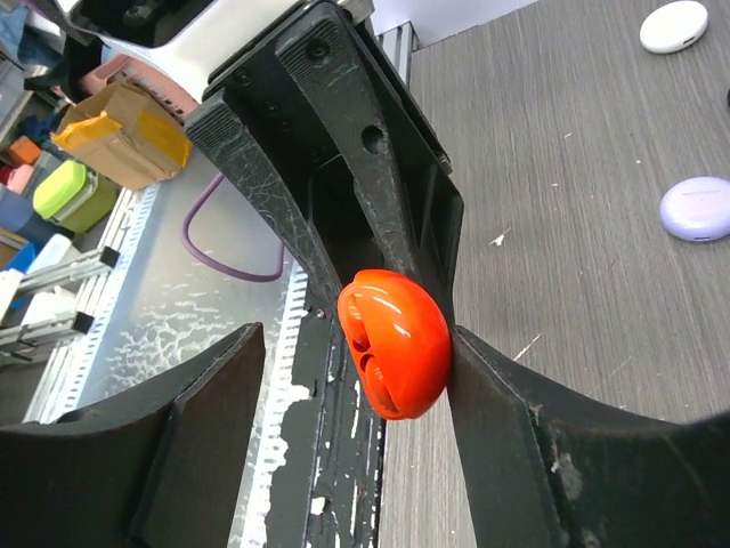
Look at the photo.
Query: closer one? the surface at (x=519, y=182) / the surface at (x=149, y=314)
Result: The surface at (x=519, y=182)
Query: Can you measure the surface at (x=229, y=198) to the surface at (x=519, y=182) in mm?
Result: 406 millimeters
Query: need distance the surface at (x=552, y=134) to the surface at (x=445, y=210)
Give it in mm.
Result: 289 millimeters
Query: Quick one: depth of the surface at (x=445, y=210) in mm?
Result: 196 millimeters
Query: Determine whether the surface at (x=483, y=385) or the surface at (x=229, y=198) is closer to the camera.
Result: The surface at (x=483, y=385)
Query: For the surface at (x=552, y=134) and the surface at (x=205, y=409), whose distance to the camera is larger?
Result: The surface at (x=552, y=134)
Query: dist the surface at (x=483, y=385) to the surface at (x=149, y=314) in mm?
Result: 596 millimeters
